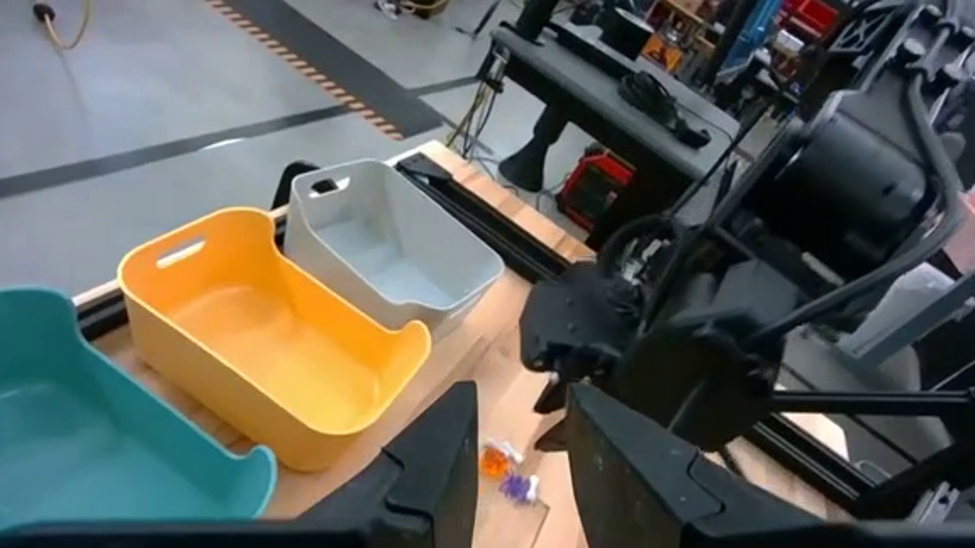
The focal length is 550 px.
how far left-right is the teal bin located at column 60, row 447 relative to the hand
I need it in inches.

Close to 11 inches to the left.

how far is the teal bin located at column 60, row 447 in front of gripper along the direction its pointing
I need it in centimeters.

19 centimeters from the fingertips.

